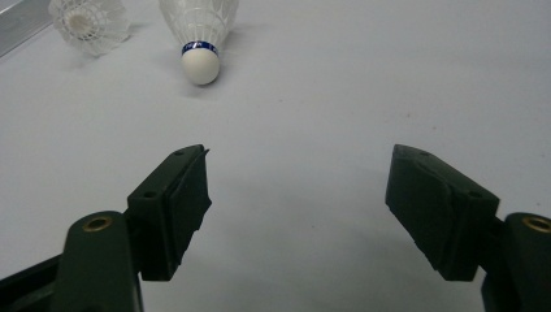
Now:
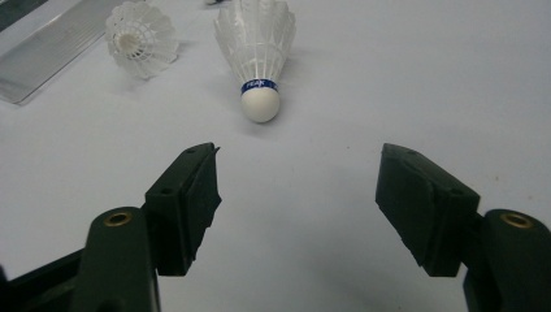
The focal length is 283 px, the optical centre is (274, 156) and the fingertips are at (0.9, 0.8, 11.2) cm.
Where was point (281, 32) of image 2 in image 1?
[221, 1]
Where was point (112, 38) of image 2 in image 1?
[60, 16]
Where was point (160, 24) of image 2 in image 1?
[111, 3]
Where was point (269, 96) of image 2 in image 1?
[208, 58]
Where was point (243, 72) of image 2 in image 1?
[183, 35]
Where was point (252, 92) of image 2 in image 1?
[191, 53]
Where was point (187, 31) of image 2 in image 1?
[142, 14]
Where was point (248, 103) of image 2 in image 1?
[187, 63]
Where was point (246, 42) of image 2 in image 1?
[185, 7]
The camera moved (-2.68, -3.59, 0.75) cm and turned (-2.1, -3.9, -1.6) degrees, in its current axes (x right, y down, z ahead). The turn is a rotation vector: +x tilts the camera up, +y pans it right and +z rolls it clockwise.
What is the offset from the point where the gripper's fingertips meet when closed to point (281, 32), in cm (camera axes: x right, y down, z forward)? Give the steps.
In image 1: (221, 1)
Lens distortion: small
Corrected for the turn = (221, 1) rotated by (2.1, 3.9, 1.6) degrees = (244, -12)
Disparity in y = -12 - 32 = -44 px
Pixels from centre = -12 - 156 = -168 px
Depth = (focal length · move down - pixels from centre · move ahead) / disparity = (283 · (-3.59) - (-168) · 0.75) / (-44) = (-1015.97 - (-126)) / (-44) = -889.97 / (-44) = 20.2 cm
Right of the camera = (x - centre x) · depth / focal length = (281 - 274) · 20.2 / 283 = 0.5 cm
Down from the camera = (y - centre y) · depth / focal length = (32 - 156) · 20.2 / 283 = -8.9 cm
Offset = (right, down, depth) - fingertips = (0.5, -8.9, 20.2) - (0.9, 0.8, 11.2) = (-0.4, -9.7, 9.0) cm
Between the fingers? no
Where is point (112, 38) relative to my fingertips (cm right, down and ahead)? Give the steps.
In image 1: (60, 16)
Lens distortion: small
Corrected for the turn = (60, 16) rotated by (2.1, 3.9, 1.6) degrees = (89, 4)
Disparity in y = 4 - 38 = -34 px
Pixels from centre = 4 - 156 = -152 px
Depth = (focal length · move down - pixels from centre · move ahead) / disparity = (283 · (-3.59) - (-152) · 0.75) / (-34) = (-1015.97 - (-114)) / (-34) = -901.97 / (-34) = 26.5 cm
Right of the camera ≈ -15.3 cm
Down from the camera ≈ -11.3 cm
Offset = (right, down, depth) - fingertips = (-15.3, -11.3, 26.5) - (0.9, 0.8, 11.2) = (-16.2, -12.1, 15.3) cm
Between the fingers? no
